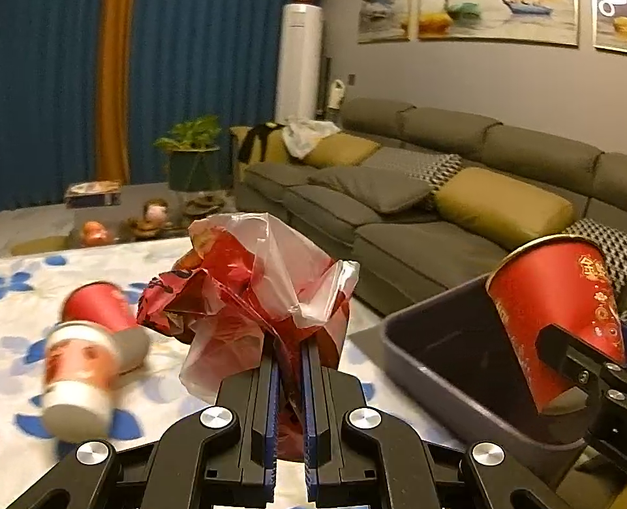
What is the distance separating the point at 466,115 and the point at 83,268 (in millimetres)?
2147

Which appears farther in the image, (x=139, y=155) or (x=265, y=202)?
(x=139, y=155)

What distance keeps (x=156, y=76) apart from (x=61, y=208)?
130.1 cm

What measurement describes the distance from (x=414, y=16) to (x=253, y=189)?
1.67 meters

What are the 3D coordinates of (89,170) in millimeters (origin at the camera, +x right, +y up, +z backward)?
(-1783, 668, -2764)

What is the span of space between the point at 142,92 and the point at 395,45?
78.48 inches

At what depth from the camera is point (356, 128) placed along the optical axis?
9.157ft

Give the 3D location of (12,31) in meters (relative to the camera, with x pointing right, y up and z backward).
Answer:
(-2.239, 1.680, -1.989)

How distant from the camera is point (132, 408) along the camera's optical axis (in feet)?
0.95

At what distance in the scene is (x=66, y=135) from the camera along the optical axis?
256.3cm

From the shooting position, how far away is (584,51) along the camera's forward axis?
1449 millimetres

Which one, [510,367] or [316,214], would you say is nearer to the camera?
[510,367]

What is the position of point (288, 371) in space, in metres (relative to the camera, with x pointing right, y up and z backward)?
(-0.007, -0.031, -0.103)

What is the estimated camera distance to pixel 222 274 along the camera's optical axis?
112 mm

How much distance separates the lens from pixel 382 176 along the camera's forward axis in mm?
2020

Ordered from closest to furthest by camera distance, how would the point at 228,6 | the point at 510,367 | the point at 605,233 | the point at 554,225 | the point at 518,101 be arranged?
the point at 510,367
the point at 605,233
the point at 554,225
the point at 518,101
the point at 228,6

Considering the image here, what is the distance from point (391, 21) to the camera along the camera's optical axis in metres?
2.55

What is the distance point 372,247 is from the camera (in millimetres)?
1573

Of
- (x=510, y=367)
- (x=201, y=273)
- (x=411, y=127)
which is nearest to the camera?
(x=201, y=273)

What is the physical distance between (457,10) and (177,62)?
7.104 ft

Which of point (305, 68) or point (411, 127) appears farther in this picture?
point (305, 68)

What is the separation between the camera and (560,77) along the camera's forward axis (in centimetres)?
161.2

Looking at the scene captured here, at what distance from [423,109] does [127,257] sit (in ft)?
7.32
